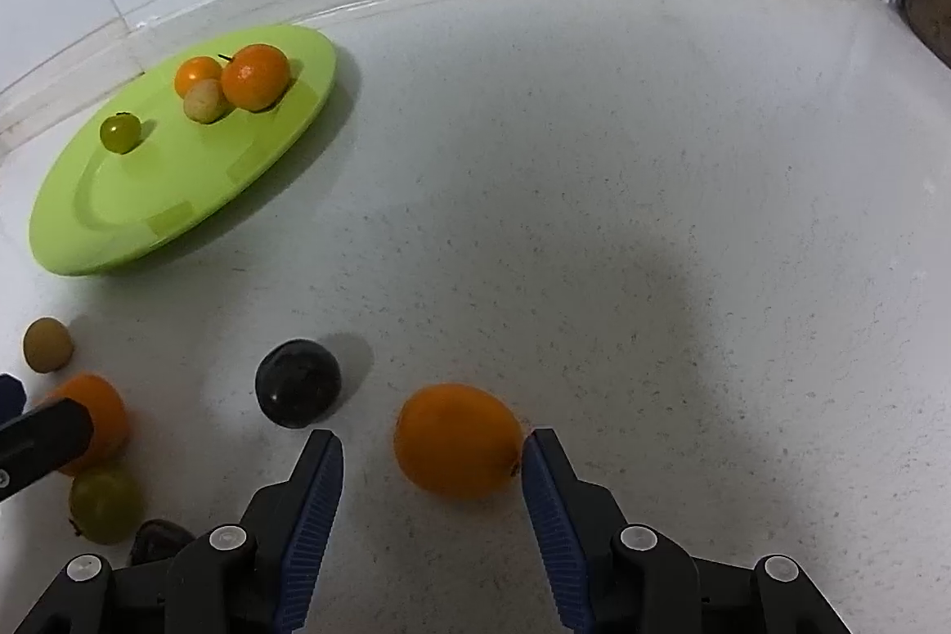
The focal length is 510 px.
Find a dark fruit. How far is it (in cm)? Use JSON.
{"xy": [299, 380], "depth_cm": 14.6}
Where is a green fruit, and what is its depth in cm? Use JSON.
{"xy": [104, 495], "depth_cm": 13.5}
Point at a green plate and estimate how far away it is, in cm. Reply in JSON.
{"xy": [104, 207], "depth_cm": 25.0}
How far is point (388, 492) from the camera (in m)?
0.14
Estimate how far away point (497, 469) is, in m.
0.12
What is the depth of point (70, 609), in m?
0.05
